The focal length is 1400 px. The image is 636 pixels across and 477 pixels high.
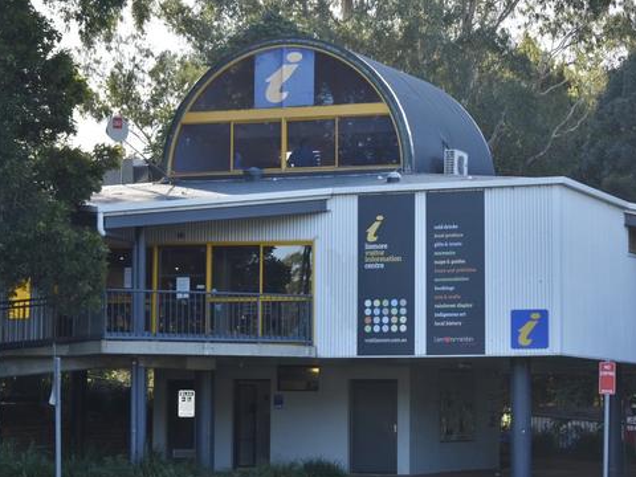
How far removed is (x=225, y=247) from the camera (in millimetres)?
29003

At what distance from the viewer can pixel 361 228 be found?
27599 mm

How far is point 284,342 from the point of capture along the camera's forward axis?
27.4 metres

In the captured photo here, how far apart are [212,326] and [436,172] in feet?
25.0

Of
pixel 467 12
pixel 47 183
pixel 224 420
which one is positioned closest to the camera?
pixel 47 183

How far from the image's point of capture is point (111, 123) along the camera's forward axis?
106 feet

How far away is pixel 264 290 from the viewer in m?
28.6

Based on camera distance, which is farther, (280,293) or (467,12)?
(467,12)

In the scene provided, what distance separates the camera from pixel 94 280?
82.6 feet

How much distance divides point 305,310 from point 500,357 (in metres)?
4.01

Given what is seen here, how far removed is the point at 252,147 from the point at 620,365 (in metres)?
9.86

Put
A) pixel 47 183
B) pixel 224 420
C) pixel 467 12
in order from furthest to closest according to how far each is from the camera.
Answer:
pixel 467 12 → pixel 224 420 → pixel 47 183

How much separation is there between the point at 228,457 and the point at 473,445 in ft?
20.3

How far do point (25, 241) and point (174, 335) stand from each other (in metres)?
3.50

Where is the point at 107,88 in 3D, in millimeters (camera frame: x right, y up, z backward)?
(-7554, 5410, -50384)

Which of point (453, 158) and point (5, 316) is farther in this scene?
point (453, 158)

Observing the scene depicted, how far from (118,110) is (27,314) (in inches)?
984

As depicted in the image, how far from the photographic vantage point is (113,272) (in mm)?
29902

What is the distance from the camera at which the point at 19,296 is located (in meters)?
29.8

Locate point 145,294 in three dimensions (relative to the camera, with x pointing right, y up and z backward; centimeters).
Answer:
(-341, -111, -2759)

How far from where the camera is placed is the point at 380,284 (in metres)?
27.3

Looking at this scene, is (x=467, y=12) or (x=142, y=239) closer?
(x=142, y=239)

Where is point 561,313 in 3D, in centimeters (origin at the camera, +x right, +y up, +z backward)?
(450, -139, -2577)
